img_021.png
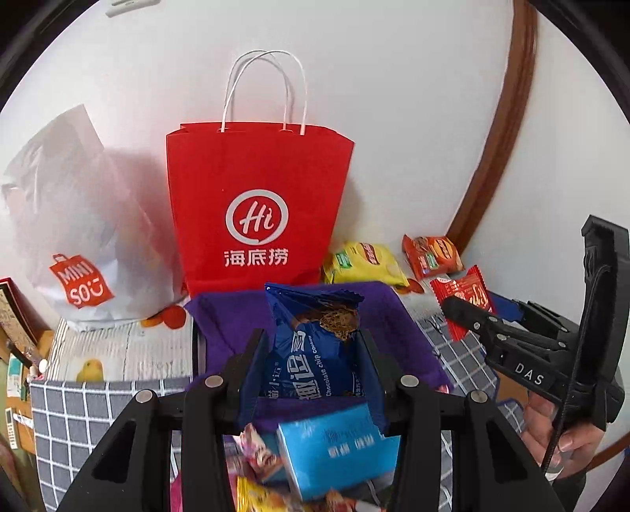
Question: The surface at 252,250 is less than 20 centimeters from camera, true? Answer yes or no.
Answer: No.

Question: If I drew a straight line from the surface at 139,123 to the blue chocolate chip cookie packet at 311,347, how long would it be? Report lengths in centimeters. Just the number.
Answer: 37.2

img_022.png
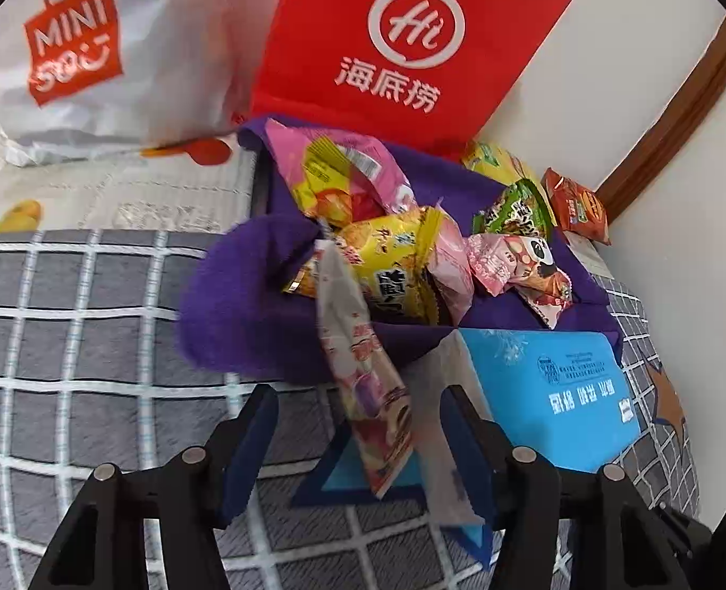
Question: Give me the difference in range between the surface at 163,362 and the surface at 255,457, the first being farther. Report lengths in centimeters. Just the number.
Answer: 4.3

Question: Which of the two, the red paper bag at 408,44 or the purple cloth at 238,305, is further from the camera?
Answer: red paper bag

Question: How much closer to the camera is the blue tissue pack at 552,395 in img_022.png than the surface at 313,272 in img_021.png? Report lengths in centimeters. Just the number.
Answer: 27.0

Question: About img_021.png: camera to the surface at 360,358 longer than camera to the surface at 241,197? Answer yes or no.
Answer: No.

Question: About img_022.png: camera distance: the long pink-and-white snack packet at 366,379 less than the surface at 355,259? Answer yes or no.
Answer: Yes.

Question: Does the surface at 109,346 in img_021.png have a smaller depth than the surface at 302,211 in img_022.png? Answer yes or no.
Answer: No.

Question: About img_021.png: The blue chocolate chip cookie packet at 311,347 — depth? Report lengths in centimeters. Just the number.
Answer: 10.1

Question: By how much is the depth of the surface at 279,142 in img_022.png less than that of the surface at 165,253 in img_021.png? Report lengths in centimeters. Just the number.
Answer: 13.4

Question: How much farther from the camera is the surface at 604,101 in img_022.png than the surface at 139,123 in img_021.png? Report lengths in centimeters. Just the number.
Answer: 13.2

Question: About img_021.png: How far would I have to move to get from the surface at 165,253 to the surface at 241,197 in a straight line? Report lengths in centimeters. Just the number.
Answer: 15.6

